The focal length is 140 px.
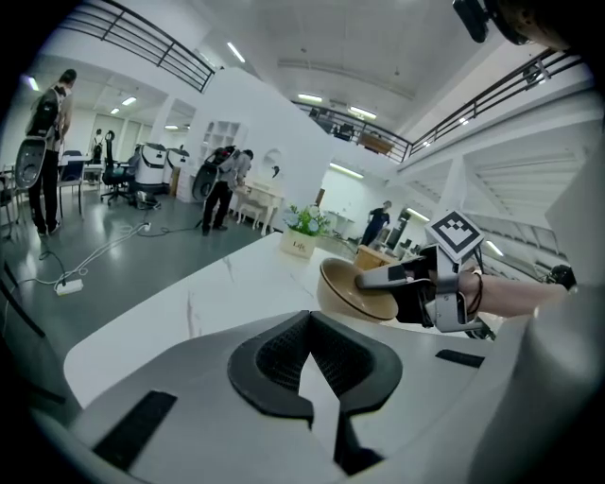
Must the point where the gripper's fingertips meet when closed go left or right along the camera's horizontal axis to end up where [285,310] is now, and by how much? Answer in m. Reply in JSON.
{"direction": "left", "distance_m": 0.041}

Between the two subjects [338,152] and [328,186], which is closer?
[338,152]

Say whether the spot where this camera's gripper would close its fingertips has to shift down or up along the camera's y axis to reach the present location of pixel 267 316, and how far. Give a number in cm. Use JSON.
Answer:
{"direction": "down", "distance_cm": 5.9}

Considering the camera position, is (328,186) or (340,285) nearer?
(340,285)

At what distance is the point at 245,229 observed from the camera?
7.880ft

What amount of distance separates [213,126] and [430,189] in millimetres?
5692

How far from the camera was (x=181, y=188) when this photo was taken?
239.9cm

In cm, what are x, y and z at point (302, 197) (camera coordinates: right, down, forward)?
(-6.2, -83.3, 263.6)

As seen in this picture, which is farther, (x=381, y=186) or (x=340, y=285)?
(x=381, y=186)

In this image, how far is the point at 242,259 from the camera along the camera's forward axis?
317 mm

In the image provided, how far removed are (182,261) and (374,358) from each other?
163.2cm

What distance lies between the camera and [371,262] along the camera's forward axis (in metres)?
0.464

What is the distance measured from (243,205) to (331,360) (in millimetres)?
2752

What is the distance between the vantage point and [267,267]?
0.328 metres

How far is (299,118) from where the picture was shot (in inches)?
88.78

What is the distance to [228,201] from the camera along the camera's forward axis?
1.896 m

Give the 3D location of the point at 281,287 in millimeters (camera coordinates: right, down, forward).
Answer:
(-50, 94, 277)

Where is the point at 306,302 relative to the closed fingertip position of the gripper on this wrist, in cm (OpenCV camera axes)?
(-0.7, 6.4, 14.9)

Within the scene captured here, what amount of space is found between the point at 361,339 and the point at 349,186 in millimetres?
4897

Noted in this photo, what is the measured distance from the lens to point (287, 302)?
0.799 feet

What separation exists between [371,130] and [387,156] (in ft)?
2.896

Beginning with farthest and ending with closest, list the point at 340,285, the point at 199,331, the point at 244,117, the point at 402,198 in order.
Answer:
the point at 402,198, the point at 244,117, the point at 340,285, the point at 199,331

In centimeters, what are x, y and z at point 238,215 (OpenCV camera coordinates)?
(-128.6, -49.6, 255.2)

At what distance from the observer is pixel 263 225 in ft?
8.376

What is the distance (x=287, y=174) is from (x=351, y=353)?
283.3 cm

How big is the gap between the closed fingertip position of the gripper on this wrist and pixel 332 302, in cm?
5.0

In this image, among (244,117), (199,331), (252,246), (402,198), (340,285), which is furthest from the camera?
(402,198)
